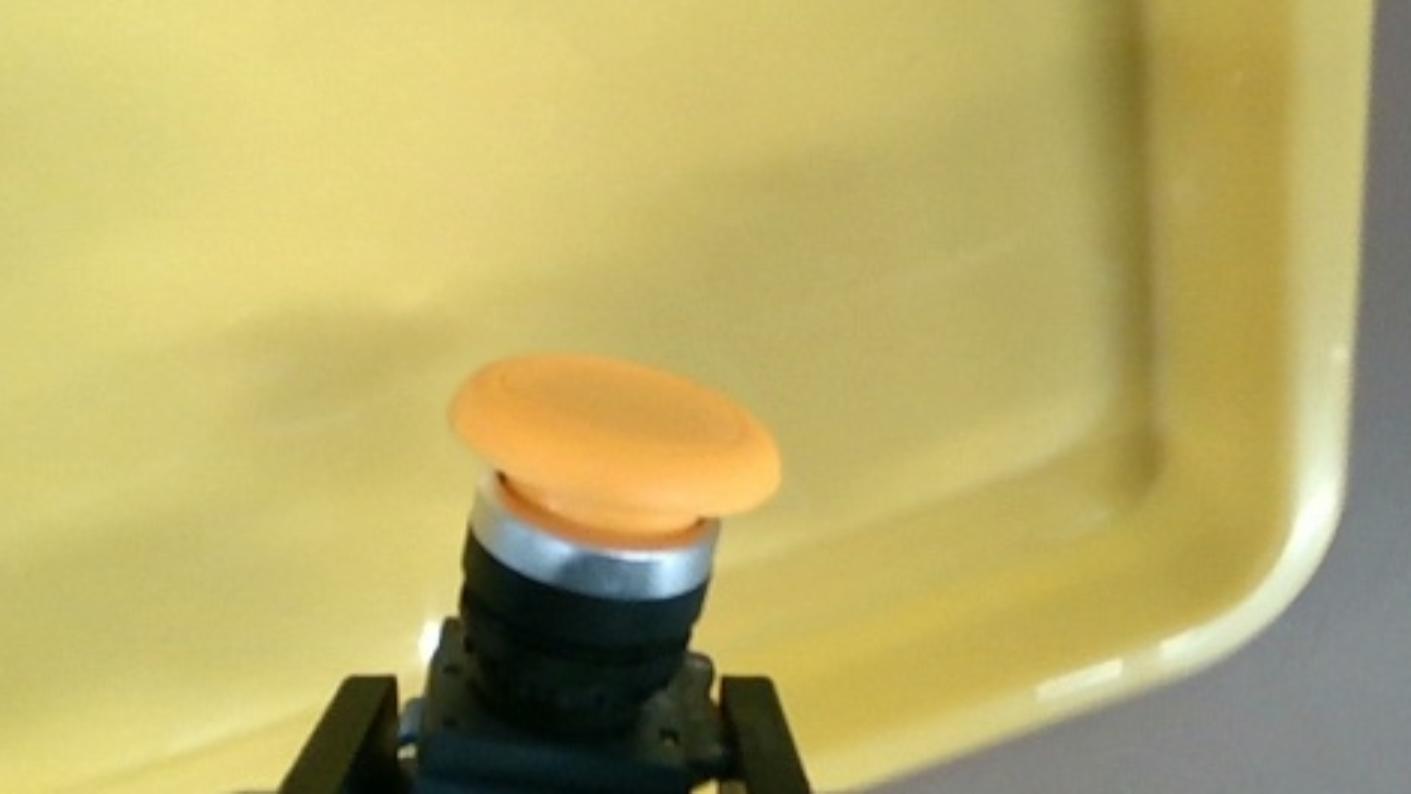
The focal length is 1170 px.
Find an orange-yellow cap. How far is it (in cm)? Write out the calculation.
Position in the image: (621, 449)
Opposite edges: (470, 448), (774, 448)
Span in the image = 774 - 470 = 304 px
True span ≈ 3.8 cm
Distance from the camera = focal length * true span / span in the image = 1170 * 3.8 / 304 = 14.6 cm
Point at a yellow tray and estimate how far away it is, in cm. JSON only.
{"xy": [239, 13], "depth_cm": 18.7}
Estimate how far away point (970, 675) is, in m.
0.259
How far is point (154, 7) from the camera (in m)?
0.184
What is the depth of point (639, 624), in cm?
13.5
